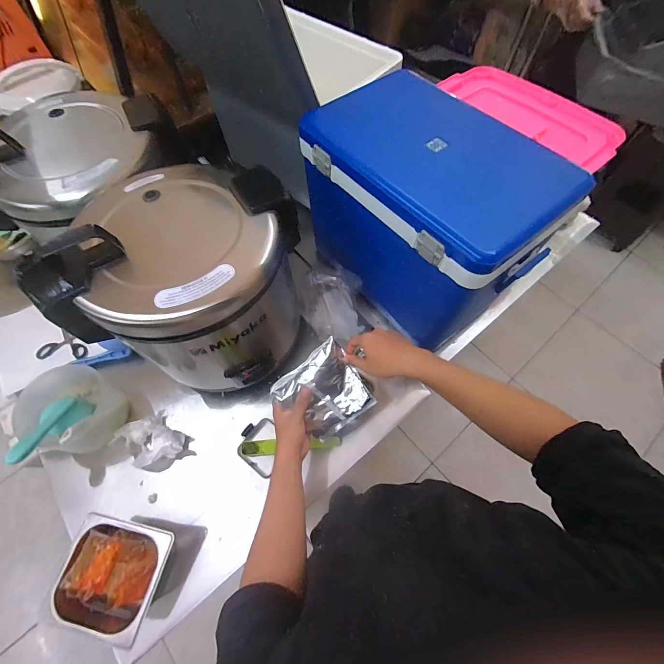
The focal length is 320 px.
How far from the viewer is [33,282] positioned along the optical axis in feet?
1.605

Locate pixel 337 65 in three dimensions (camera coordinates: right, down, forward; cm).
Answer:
(1.5, -79.5, 95.9)

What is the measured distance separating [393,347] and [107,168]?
26.67 inches

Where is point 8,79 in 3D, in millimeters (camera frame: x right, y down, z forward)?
(-1082, -843, 1075)

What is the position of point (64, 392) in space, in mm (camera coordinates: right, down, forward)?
(-632, 144, 761)

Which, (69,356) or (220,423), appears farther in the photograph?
(69,356)

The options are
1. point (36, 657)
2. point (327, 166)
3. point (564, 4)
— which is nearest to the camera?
point (327, 166)

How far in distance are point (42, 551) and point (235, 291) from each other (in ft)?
5.807

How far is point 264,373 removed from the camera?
73.8 centimetres

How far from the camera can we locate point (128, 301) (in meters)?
0.529

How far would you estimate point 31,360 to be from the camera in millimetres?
860

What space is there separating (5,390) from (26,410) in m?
0.230

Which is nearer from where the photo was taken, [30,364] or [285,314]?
[285,314]

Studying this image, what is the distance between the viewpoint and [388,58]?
0.856 m

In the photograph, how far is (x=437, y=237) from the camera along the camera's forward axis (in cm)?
52.4

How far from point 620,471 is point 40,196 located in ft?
3.684

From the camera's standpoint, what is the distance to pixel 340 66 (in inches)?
37.56

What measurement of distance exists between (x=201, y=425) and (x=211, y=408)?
4.5 cm

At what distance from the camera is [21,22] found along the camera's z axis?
1.280 meters

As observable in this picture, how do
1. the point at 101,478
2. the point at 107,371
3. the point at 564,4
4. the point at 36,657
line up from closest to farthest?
the point at 101,478 < the point at 107,371 < the point at 564,4 < the point at 36,657

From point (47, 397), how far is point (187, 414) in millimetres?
305

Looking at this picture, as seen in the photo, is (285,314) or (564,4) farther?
(564,4)

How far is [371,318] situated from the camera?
35.05 inches
